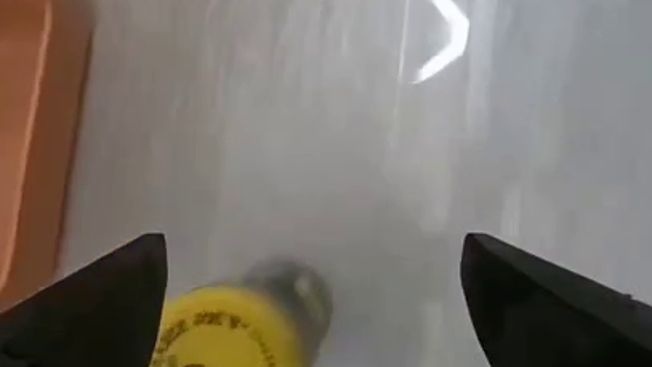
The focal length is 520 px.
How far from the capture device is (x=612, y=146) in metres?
0.237

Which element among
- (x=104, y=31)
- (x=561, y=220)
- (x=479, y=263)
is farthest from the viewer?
(x=104, y=31)

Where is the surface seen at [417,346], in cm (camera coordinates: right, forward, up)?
(4.0, 24.1, -7.3)

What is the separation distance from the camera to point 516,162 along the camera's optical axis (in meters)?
0.241

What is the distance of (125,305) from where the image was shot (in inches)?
3.18

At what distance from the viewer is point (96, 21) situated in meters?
0.264

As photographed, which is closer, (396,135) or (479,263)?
(479,263)

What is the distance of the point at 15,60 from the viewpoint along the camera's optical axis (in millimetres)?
264

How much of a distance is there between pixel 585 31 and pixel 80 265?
0.266 m

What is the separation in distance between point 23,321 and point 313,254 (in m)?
0.187

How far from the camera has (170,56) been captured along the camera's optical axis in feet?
0.850

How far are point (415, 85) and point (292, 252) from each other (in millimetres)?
97

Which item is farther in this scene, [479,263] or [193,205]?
[193,205]

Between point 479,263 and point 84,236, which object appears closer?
point 479,263

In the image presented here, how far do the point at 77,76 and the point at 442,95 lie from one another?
0.182m

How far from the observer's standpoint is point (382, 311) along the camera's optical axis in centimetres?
24.3

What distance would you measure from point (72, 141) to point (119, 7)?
0.076 meters

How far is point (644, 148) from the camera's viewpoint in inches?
9.28

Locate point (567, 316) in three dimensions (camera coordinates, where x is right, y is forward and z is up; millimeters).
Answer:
(34, 78, -19)

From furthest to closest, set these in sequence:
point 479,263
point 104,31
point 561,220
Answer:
point 104,31, point 561,220, point 479,263

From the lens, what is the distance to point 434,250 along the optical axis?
0.242m

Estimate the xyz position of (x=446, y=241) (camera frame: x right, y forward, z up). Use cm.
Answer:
(5.3, 24.2, -2.6)

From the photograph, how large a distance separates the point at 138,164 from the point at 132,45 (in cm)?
6.3
